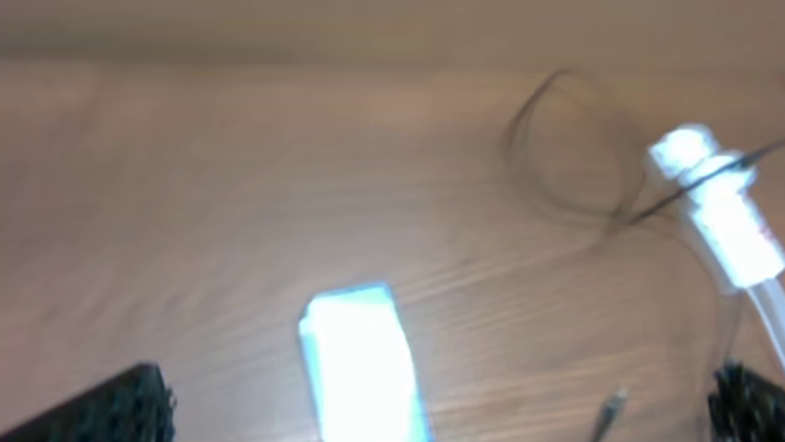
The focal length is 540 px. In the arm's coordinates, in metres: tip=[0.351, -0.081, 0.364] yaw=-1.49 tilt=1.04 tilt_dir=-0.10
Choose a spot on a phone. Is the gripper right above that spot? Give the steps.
Phone: pixel (375, 429)
Going straight down, the gripper lands: below the picture
Gap right in the picture: about 0.069 m
Gap up in the picture: about 0.056 m
Picture right, in the arm's axes = (cos(yaw), sin(yaw)) = (cos(-1.49), sin(-1.49)) = (0.081, -0.997)
Picture up, in the arm's axes = (-sin(yaw), cos(yaw)) = (0.997, 0.081)
Move = gap right * picture right + gap up * picture up = 0.069 * (0.081, -0.997) + 0.056 * (0.997, 0.081) = (0.061, -0.064) m
New position = tip + move = (0.351, -0.081) + (0.061, -0.064) = (0.412, -0.145) m
Distance to move = sqrt(0.061^2 + (-0.064)^2) = 0.088 m
Lined up (within 0.02 m)? 0.088 >= 0.02, so no
